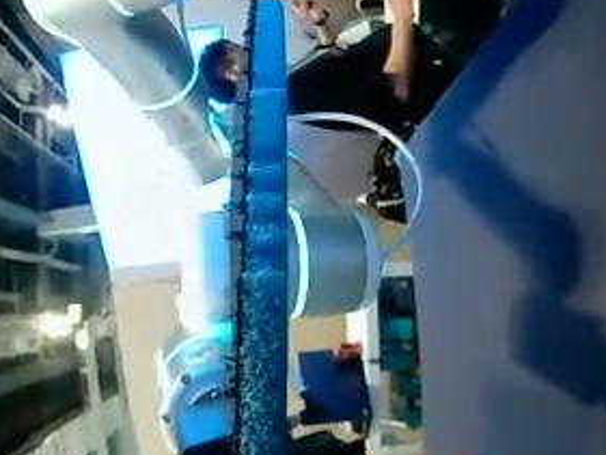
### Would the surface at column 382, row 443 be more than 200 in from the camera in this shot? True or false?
False

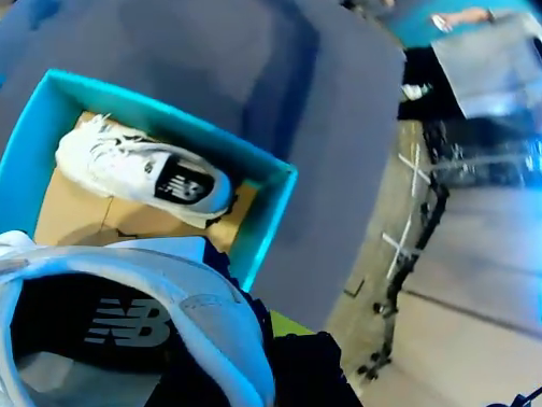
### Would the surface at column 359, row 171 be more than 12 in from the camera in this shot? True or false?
True

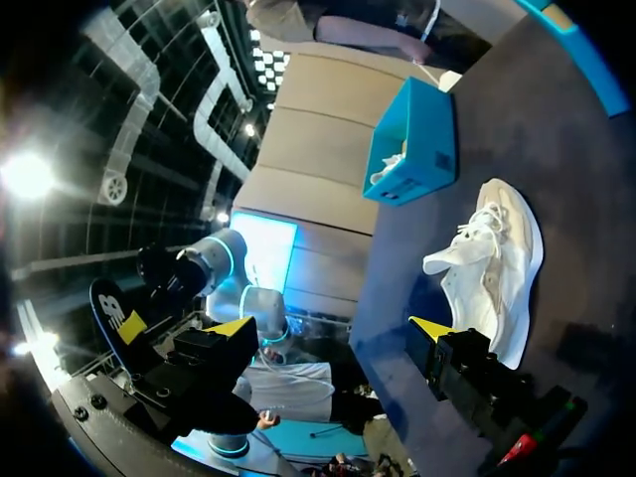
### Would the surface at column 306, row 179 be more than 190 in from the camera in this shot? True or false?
False

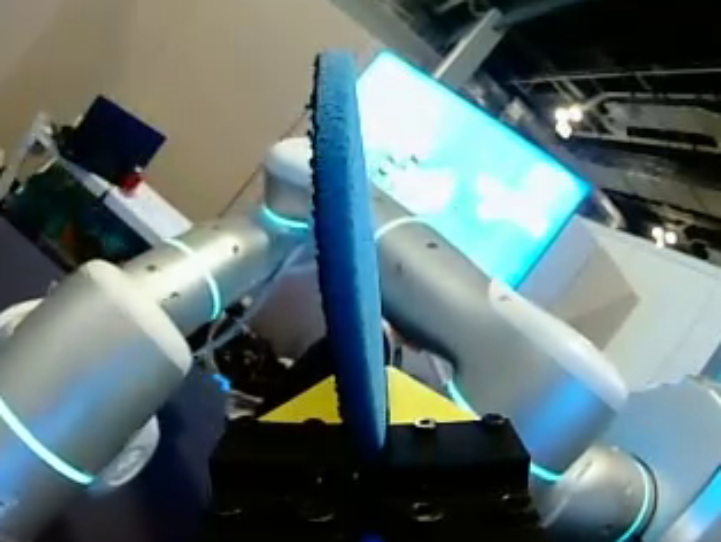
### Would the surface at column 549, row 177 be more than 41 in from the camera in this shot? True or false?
True

